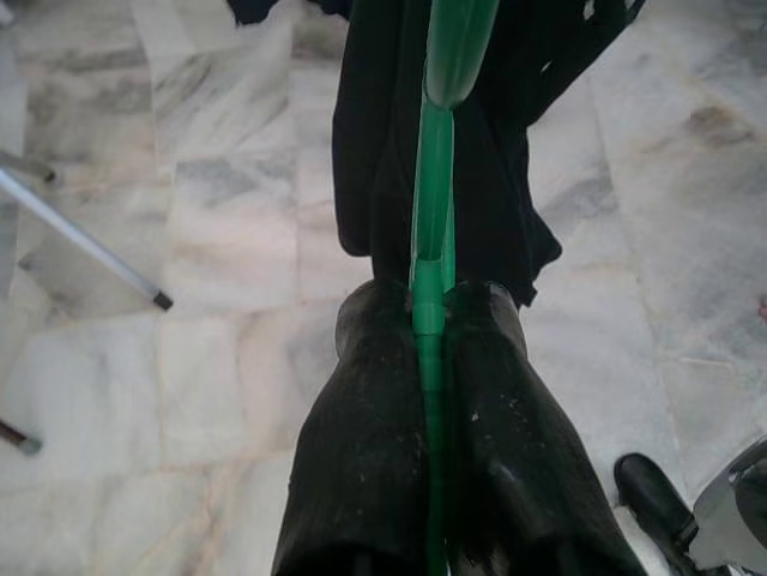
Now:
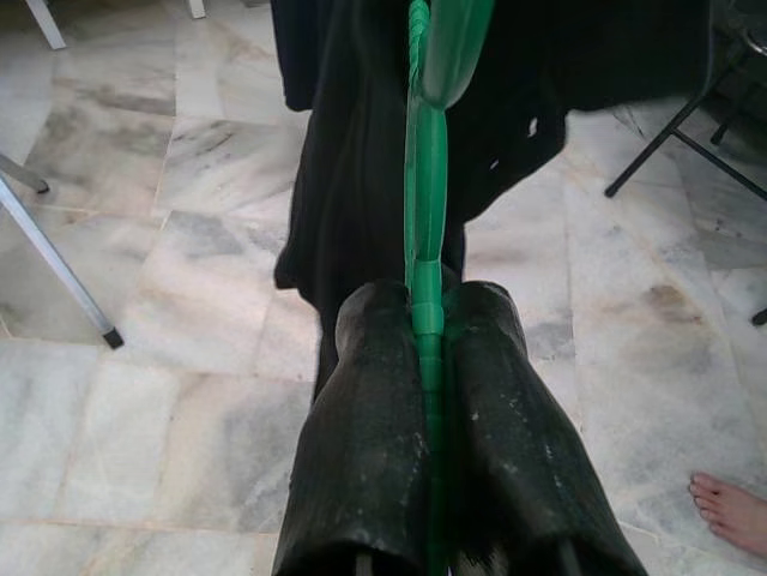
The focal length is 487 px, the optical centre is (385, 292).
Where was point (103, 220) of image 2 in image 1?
[115, 190]
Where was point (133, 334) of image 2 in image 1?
[179, 292]
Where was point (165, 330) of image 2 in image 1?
[207, 281]
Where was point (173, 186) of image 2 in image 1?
[170, 138]
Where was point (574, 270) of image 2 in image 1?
[603, 117]
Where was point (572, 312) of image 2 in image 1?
[608, 163]
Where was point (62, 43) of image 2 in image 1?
[10, 15]
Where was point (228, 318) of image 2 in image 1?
[262, 255]
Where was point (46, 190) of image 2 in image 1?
[52, 176]
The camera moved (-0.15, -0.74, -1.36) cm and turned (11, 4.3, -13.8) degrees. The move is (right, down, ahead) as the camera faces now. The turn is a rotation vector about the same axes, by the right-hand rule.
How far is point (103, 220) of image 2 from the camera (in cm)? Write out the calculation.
Same point in image 1: (115, 190)
Lens distortion: small
Corrected for the turn = (115, 190) rotated by (-11, -4.3, 13.8) degrees = (98, 216)
Shift in x = 98 − 103 = -5 px, too small to triangulate
Depth ≈ 96.5 cm
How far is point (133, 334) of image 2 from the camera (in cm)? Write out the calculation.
Same point in image 1: (179, 292)
Lens distortion: small
Corrected for the turn = (179, 292) rotated by (-11, -4.3, 13.8) degrees = (127, 331)
Shift in x = 127 − 133 = -6 px, too small to triangulate
Depth ≈ 84.3 cm
